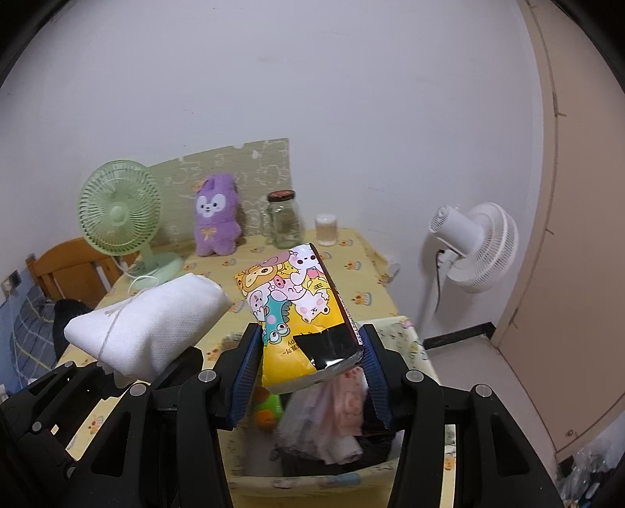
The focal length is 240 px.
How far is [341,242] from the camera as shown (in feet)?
2.068

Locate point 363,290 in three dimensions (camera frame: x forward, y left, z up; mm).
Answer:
(447, -99, -39)

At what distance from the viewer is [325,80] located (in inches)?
19.91

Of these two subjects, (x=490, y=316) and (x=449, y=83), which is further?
(x=490, y=316)

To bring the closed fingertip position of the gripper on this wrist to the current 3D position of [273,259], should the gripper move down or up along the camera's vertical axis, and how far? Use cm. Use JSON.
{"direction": "up", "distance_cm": 4.2}

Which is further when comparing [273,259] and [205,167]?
[205,167]

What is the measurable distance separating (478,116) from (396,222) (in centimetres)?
51.0

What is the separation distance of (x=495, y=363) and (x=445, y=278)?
0.817 m

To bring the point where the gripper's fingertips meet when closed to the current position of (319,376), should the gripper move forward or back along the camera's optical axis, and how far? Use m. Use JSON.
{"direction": "back", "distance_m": 0.029}

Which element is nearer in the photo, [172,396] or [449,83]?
[172,396]

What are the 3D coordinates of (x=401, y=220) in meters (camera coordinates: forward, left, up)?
(0.735, -0.296, 0.159)

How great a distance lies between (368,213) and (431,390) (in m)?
0.700

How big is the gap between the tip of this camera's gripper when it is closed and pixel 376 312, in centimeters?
28.6

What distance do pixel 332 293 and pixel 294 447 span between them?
153 mm

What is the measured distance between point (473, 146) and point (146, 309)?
922 mm

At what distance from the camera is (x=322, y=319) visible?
109mm

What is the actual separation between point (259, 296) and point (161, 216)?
48.6cm

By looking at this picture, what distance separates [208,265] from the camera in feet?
1.895

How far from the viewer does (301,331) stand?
0.341ft

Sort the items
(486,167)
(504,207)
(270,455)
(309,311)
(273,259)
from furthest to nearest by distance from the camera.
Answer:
(504,207) > (486,167) > (270,455) > (273,259) > (309,311)

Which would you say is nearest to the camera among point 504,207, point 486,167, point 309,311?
point 309,311

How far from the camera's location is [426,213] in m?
0.726

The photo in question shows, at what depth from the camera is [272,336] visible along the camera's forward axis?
0.334ft

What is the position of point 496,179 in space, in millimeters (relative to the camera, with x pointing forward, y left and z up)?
(662, -700, 338)

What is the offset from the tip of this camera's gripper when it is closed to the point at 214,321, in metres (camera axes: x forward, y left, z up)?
(0.001, 0.057, 0.006)

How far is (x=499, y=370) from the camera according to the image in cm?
91.2

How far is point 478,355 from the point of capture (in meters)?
1.032
